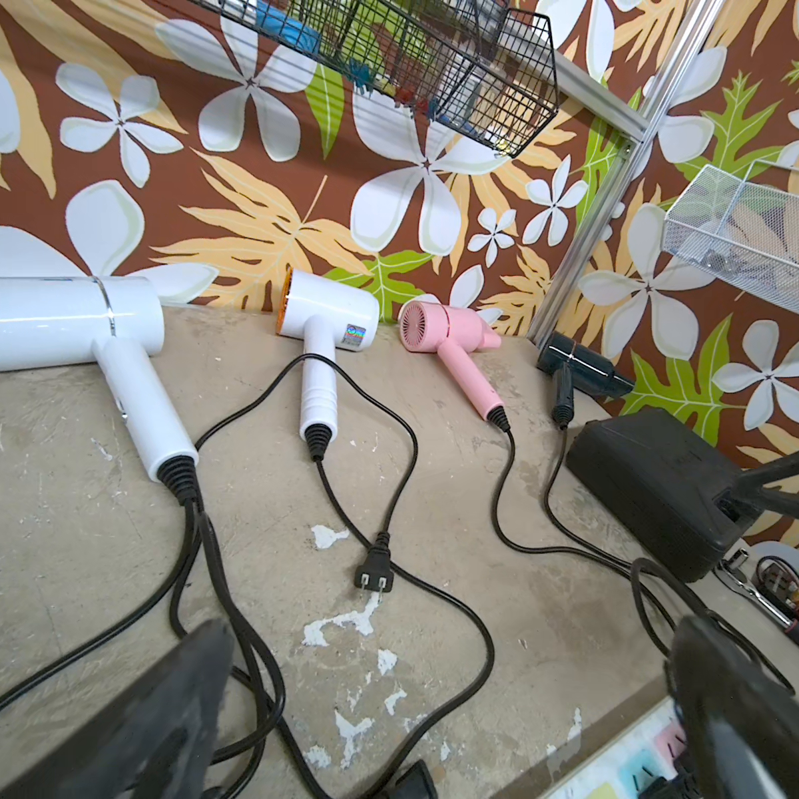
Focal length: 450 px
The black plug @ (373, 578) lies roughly 24.5 centimeters from the fingertips.
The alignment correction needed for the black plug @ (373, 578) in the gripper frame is 5.9 centimeters to the left and 16.8 centimeters down.
